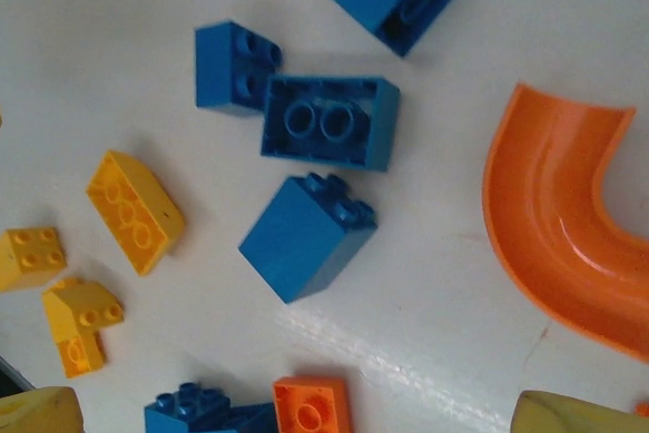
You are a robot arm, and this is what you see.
> If someone looks at a mirrored copy of this photo, which side, left or right, should they search for the orange arch?
left
> Turning the image 90 degrees clockwise, in which half would the orange arch land, bottom or top?
bottom
